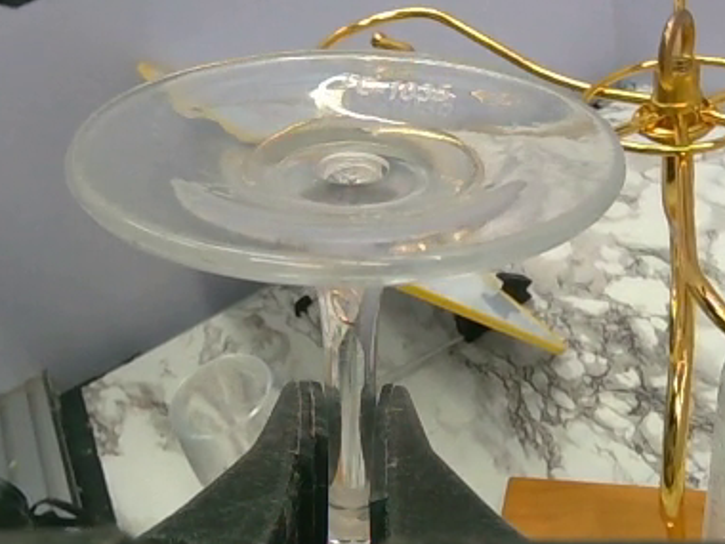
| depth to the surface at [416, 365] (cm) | 61.7 |
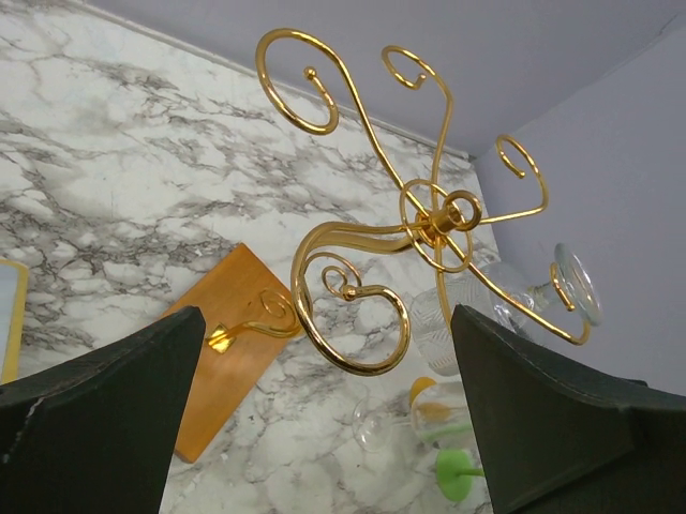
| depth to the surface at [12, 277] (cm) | 33.2 |
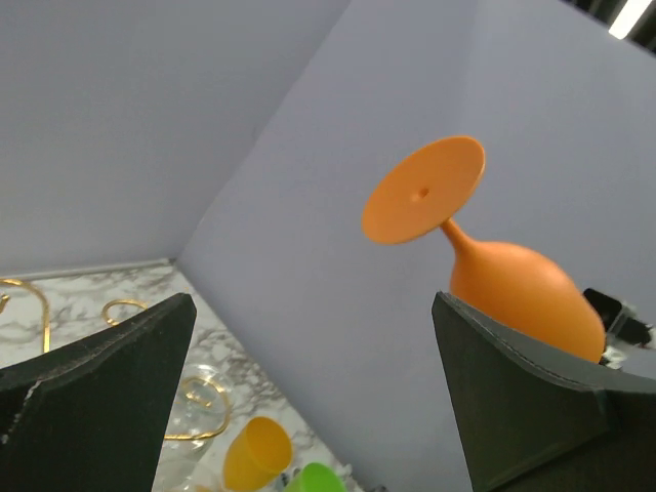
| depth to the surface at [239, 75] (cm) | 76.8 |
